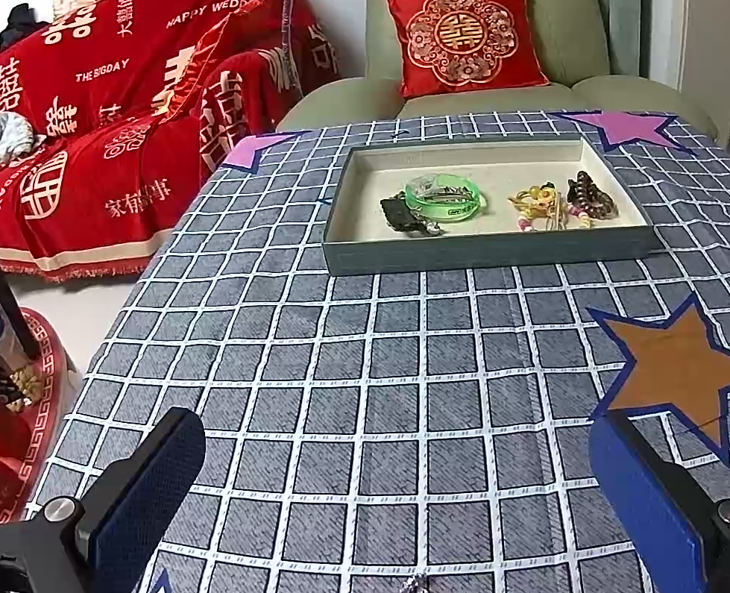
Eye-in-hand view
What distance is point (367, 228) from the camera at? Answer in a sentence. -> Point (367, 228) is at a depth of 18 inches.
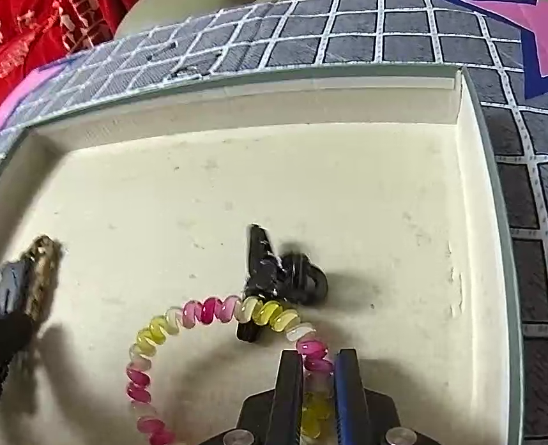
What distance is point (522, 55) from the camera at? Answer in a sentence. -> Point (522, 55) is at a depth of 8 inches.
